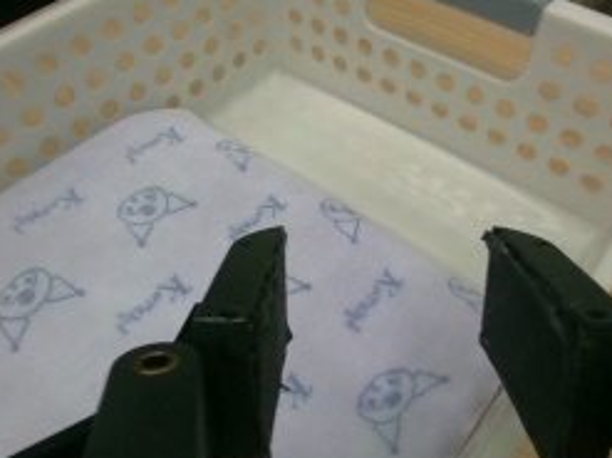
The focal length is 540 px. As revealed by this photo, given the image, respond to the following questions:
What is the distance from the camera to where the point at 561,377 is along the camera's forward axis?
0.068 meters

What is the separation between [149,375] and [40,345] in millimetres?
131

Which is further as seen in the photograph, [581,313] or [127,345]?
[127,345]

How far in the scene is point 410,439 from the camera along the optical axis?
151mm

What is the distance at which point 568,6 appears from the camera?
19.0 centimetres

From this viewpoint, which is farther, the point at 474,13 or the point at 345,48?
the point at 345,48

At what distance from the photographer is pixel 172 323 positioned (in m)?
0.181

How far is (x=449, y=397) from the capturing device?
156 millimetres

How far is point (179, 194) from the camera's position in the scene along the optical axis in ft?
0.709

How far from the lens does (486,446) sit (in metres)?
0.084

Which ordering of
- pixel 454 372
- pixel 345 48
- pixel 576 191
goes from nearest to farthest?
1. pixel 454 372
2. pixel 576 191
3. pixel 345 48

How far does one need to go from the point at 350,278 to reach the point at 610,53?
0.121 metres

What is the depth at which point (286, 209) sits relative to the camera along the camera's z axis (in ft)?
0.690

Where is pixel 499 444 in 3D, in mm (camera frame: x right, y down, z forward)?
(31, 35, 84)

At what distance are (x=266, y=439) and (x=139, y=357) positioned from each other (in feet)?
0.073

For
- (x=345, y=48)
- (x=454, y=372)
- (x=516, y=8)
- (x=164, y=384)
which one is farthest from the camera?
(x=345, y=48)

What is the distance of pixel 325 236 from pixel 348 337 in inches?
1.69

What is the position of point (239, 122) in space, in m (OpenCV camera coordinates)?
(-0.034, -0.055, 0.283)

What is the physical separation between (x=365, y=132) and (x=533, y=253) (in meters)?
0.195

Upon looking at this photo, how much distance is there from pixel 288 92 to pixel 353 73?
0.041 metres

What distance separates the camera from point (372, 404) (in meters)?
0.158

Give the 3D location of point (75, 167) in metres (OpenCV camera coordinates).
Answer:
(-0.093, -0.025, 0.224)

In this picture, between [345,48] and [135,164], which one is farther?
[345,48]
